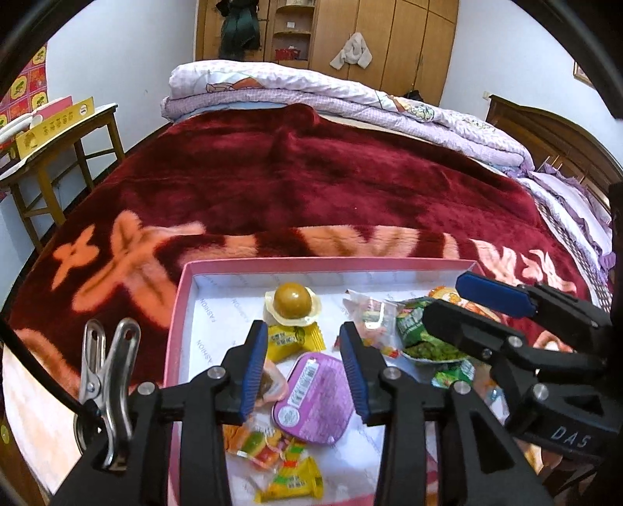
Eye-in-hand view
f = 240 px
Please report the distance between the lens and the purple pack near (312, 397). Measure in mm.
Maybe 130 mm.
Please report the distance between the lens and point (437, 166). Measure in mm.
Maybe 489 mm.
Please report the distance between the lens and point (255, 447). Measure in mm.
Maybe 101 mm.
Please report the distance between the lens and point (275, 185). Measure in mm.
Maybe 307 mm.
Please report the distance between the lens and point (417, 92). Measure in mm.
Maybe 1946 mm.
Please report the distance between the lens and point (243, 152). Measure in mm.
Maybe 391 mm.
